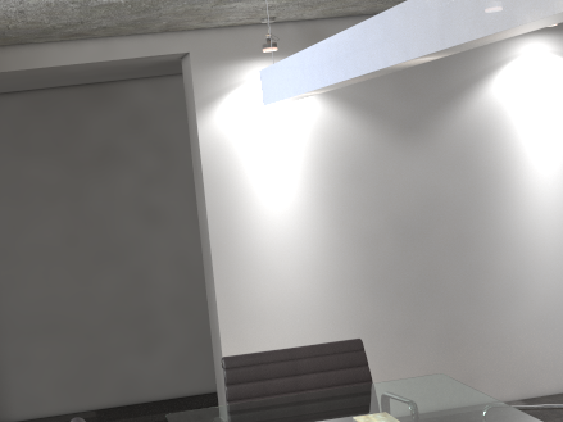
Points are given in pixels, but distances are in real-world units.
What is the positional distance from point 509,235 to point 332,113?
1.18 metres

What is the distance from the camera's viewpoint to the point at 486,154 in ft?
20.2

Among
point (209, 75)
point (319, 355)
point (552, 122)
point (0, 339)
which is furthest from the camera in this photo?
point (0, 339)

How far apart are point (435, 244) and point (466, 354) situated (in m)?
0.62

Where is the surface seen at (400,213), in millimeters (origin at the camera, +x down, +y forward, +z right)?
(13, 6061, 633)

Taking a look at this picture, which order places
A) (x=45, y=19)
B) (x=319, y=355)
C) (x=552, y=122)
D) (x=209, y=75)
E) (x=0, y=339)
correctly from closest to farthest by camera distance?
(x=319, y=355), (x=45, y=19), (x=209, y=75), (x=552, y=122), (x=0, y=339)

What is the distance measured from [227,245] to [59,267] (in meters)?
1.61

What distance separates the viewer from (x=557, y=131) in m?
6.24

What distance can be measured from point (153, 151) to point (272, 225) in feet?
4.93

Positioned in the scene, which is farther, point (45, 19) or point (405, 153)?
point (405, 153)

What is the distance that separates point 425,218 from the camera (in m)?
6.09

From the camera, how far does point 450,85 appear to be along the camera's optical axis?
6.10 meters

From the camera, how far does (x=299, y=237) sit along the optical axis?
5947mm

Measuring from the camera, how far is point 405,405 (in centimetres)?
332

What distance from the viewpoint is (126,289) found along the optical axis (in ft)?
23.4

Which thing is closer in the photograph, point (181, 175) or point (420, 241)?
point (420, 241)

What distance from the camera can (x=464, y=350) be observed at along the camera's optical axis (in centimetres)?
616

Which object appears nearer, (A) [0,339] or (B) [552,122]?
(B) [552,122]

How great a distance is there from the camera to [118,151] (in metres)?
7.09

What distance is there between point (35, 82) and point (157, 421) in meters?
2.08

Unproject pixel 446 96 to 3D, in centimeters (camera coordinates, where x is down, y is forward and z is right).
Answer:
(-61, 610, 89)

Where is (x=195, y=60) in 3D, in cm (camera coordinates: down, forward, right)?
(-77, 580, -44)

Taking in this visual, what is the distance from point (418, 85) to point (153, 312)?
2.30 m
